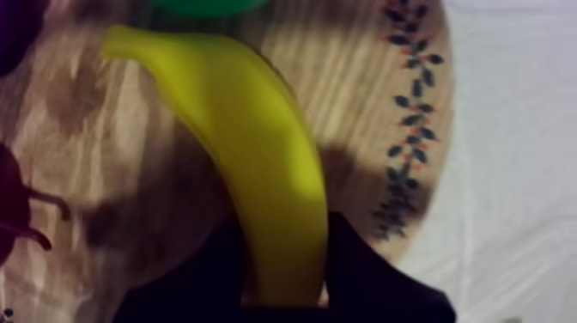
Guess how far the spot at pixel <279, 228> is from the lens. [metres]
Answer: 0.11 metres
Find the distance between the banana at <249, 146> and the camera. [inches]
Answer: 4 inches
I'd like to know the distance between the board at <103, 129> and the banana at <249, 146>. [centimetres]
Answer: 7 centimetres
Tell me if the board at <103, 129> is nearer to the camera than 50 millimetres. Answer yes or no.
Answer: no
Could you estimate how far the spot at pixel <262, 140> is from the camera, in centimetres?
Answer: 10 centimetres
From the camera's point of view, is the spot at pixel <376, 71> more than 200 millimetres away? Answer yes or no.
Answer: no
